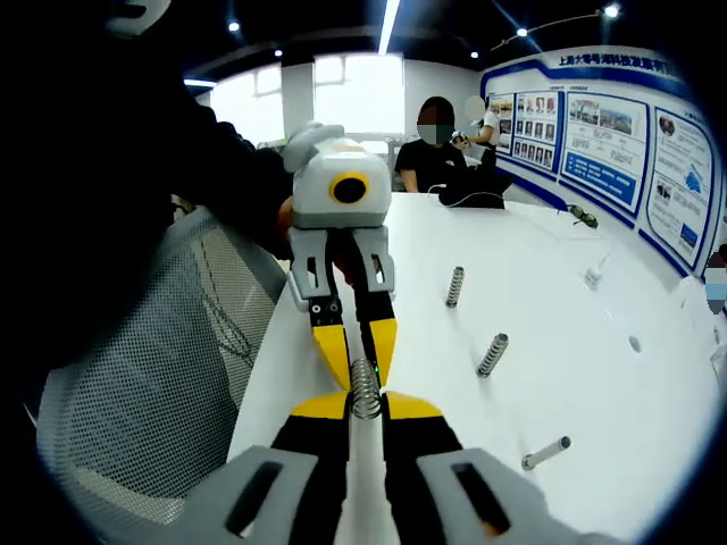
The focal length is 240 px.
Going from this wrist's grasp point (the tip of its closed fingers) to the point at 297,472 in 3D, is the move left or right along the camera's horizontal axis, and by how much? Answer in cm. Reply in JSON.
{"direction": "left", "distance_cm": 2.2}

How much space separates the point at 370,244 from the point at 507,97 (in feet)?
13.986

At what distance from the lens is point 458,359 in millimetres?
239

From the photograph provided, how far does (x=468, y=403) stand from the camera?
19.5 cm

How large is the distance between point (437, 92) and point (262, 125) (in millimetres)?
3432

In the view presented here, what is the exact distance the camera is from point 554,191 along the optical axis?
81.05 inches

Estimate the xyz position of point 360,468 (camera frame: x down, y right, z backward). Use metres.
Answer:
(0.152, -0.006, -0.151)

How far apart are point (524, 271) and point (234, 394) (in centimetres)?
49.0

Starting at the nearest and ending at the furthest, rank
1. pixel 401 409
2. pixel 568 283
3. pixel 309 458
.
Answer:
pixel 309 458 < pixel 401 409 < pixel 568 283

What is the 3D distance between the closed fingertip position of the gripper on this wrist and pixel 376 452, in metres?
0.089

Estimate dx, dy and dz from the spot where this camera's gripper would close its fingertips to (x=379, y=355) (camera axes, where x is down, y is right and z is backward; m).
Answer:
(-0.009, 0.005, -0.038)

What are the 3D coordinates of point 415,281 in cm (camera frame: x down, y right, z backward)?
(0.0, 7.1, -35.6)

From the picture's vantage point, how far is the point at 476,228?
1.706 ft

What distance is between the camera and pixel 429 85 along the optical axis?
10.731 feet

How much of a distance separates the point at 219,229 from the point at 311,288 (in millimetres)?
212

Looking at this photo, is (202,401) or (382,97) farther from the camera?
(382,97)

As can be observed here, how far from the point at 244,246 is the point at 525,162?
3617mm

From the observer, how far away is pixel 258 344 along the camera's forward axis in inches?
11.37

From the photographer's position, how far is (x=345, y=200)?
0.160 m

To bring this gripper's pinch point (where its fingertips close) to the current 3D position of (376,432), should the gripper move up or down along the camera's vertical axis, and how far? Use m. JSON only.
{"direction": "down", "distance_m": 0.069}

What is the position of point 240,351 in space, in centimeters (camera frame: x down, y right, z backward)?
(8.7, -15.8, -25.8)

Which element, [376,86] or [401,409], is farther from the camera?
[376,86]

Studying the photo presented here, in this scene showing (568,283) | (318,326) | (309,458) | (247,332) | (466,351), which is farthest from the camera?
(568,283)

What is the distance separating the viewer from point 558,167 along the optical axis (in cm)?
188.4

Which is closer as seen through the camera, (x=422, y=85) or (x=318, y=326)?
(x=318, y=326)

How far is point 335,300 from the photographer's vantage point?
0.563 feet

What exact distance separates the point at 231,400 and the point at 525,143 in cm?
380.7
